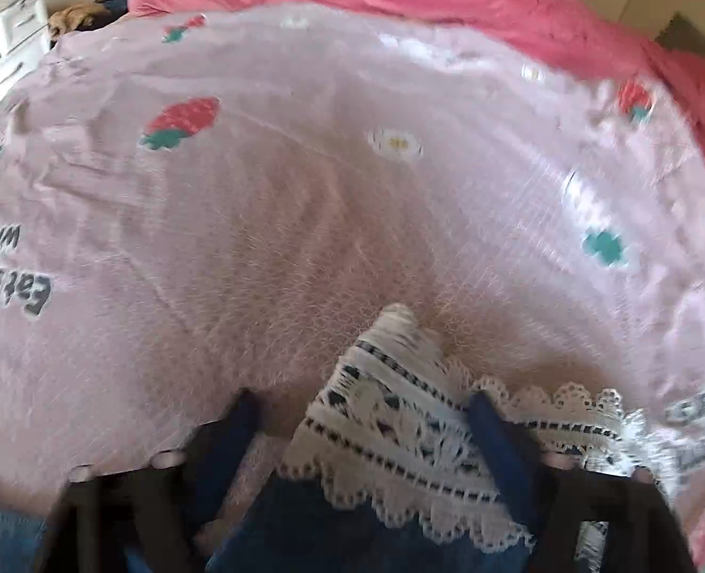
point (x=335, y=441)/point (x=377, y=111) closer to camera: point (x=335, y=441)
lens-to-point (x=228, y=471) distance: 76 millimetres
est. distance point (x=339, y=150) to point (x=277, y=242): 71 millimetres
point (x=626, y=369) distance from point (x=335, y=441): 155 millimetres
